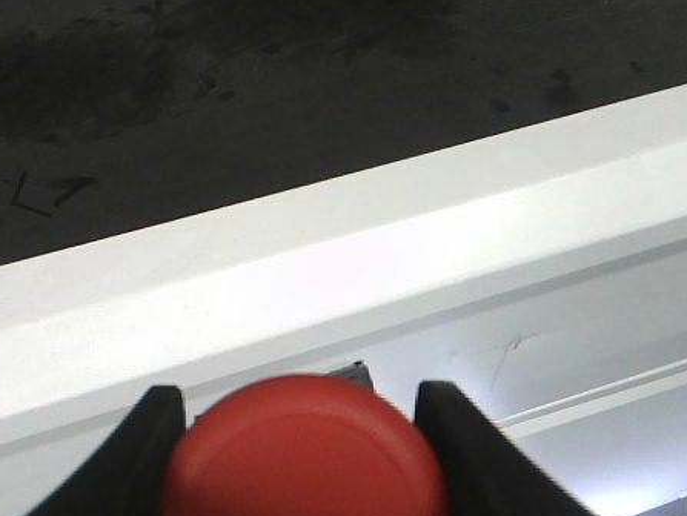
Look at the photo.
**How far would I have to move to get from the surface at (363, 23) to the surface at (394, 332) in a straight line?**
17.2 centimetres.

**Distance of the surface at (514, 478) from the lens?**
9.0 centimetres.

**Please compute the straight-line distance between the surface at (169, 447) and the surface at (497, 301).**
25.2 centimetres.

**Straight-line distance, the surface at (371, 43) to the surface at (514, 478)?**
32.5 centimetres.

